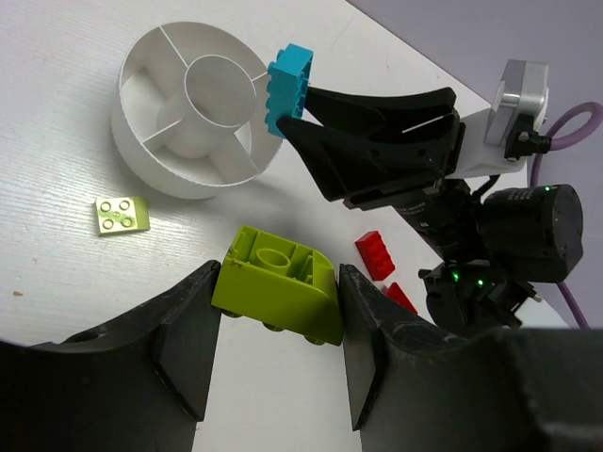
gripper aperture needed for the lime-green lego at [275, 282] (inches)?
Somewhere near 1.5 inches.
